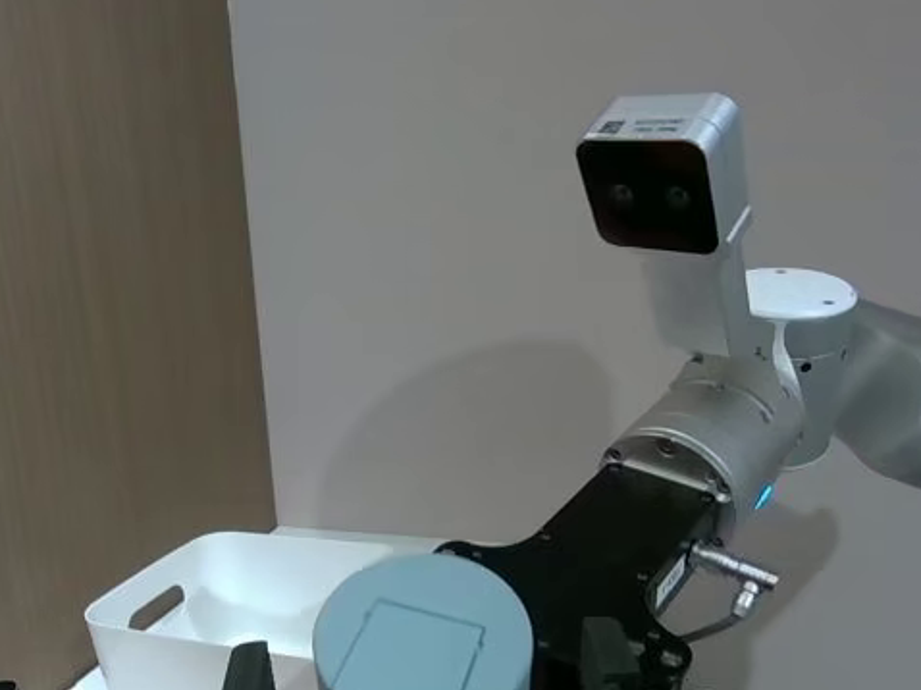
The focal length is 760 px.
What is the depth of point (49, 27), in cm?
66.0
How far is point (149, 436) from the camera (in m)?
0.803
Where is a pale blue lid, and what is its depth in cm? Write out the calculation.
Position in the image: (421, 638)
Opposite edges: (316, 668), (528, 668)
Apparent span = 528 − 316 = 212 px
Physical span ≈ 4.5 cm
Depth = focal length × physical span ÷ apparent span = 760 × 4.5 ÷ 212 = 16.1 cm
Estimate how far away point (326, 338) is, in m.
0.981
